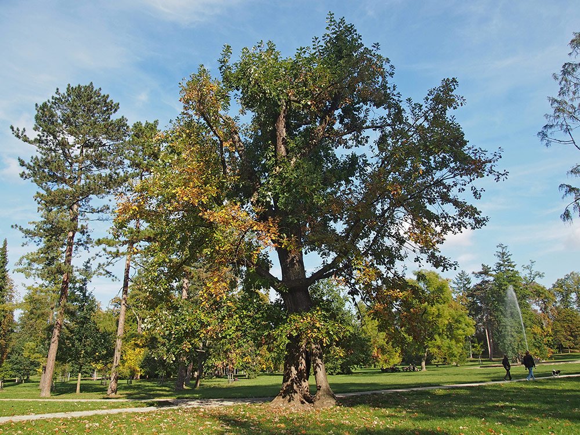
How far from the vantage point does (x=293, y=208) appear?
1425cm

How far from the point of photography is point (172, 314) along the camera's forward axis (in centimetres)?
1494

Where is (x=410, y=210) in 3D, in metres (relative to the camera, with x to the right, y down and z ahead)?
(4.25, -0.26, 13.39)

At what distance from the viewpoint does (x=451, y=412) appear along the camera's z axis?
39.2 feet

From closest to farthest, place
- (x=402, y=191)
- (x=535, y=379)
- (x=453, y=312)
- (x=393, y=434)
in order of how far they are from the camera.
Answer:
(x=393, y=434)
(x=402, y=191)
(x=535, y=379)
(x=453, y=312)

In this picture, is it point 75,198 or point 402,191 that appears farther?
point 75,198

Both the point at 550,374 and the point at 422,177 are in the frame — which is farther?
the point at 550,374

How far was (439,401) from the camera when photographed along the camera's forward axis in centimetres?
1459

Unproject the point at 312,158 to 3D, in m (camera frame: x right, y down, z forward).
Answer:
(1.02, -2.61, 16.81)

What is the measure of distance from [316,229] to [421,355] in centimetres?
3894

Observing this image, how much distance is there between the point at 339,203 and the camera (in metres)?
13.5

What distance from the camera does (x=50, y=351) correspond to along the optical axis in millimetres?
24797

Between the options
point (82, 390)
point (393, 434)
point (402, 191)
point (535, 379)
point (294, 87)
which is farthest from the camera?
point (82, 390)

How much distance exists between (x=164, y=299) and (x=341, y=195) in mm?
8550

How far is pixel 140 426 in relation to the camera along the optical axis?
1075cm

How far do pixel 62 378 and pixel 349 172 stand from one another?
68.9 meters

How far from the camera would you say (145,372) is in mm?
45406

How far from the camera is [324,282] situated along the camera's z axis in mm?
18062

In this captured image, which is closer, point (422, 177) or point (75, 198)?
point (422, 177)

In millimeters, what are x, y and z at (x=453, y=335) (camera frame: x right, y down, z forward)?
(19407, 13980, 44938)

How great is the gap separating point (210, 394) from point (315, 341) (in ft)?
40.1

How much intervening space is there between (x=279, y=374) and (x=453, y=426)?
5634 cm

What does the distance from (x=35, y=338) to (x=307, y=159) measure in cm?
3942
